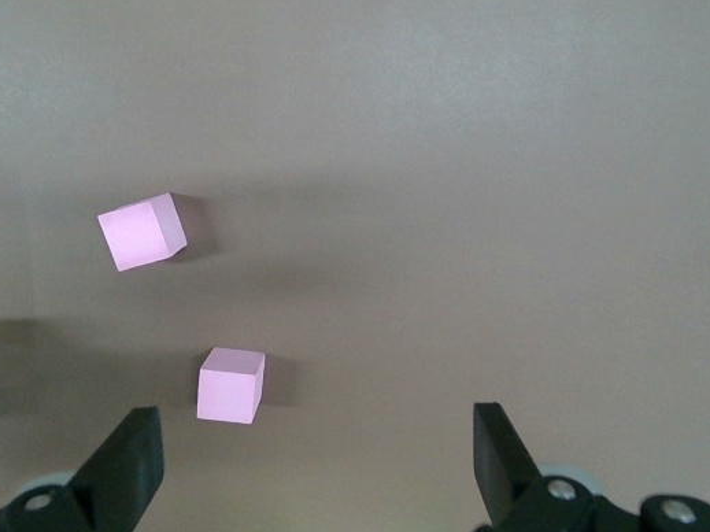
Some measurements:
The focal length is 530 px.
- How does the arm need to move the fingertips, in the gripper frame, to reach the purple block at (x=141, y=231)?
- The move is 20.4 cm left, 0.3 cm up and 38.7 cm forward.
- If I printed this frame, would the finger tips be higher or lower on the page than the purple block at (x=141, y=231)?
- The finger tips are lower in the frame.
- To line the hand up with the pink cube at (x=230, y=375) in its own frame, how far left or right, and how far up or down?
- The in-plane displacement from the gripper axis to the pink cube at (x=230, y=375) amounts to 12.0 cm left and 15.8 cm down.
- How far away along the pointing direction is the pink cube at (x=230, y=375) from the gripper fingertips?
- Roughly 40.0 cm.
